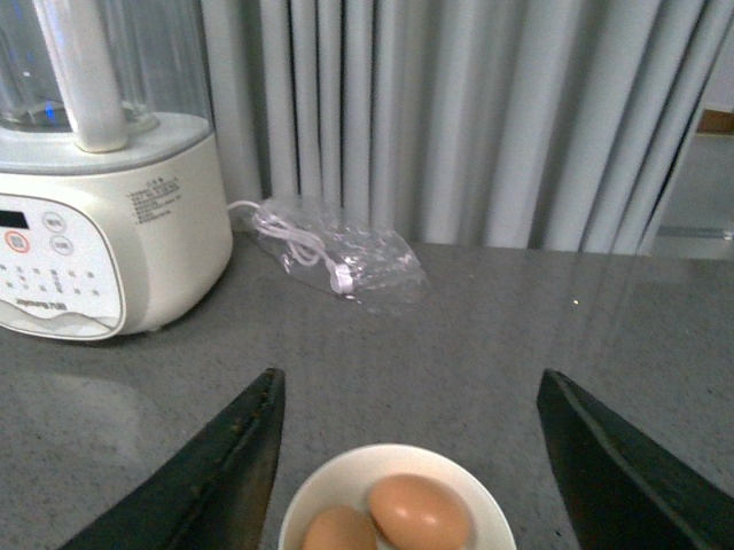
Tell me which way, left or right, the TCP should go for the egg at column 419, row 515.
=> right
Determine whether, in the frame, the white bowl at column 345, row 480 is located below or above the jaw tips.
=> below
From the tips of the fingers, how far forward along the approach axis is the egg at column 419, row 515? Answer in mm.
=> approximately 74 millimeters
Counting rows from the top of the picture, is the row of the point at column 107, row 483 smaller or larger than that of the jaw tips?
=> larger
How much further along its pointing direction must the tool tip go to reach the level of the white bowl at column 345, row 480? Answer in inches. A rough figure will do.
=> approximately 4 inches
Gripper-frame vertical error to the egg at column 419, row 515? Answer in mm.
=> down 165 millimeters
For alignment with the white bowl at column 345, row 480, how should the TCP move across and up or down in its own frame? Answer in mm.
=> left 21 millimeters, then down 167 millimeters
